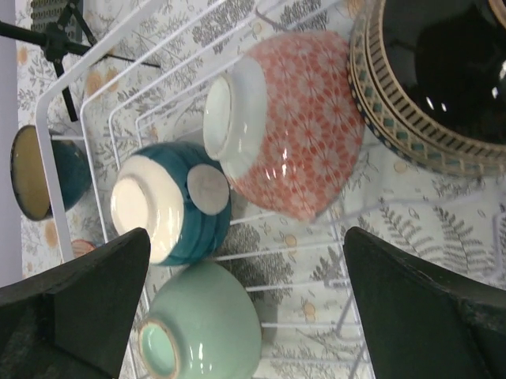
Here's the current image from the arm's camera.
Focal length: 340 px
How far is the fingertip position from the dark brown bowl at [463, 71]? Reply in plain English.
The dark brown bowl at [463, 71] lies roughly 103 millimetres from the fingertips.
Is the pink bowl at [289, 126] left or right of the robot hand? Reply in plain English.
To line up with the pink bowl at [289, 126], the gripper must shift right.
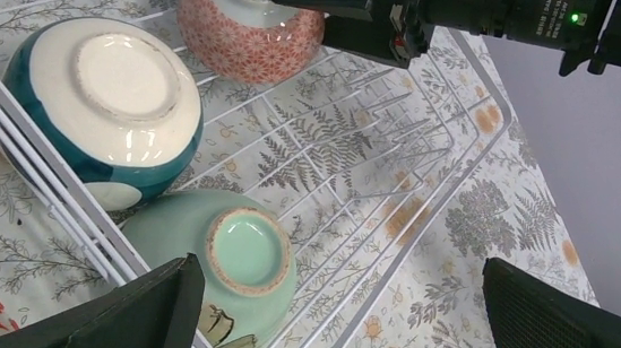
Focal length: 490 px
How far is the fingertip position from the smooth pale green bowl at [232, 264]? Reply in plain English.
The smooth pale green bowl at [232, 264] lies roughly 135 millimetres from the fingertips.
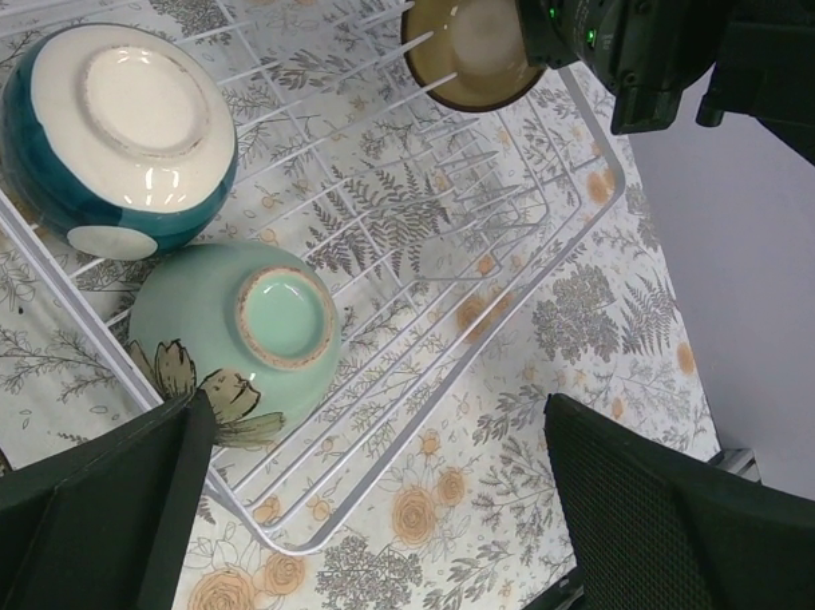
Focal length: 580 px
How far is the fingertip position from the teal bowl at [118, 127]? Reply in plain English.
The teal bowl at [118, 127] lies roughly 184 millimetres from the fingertips.
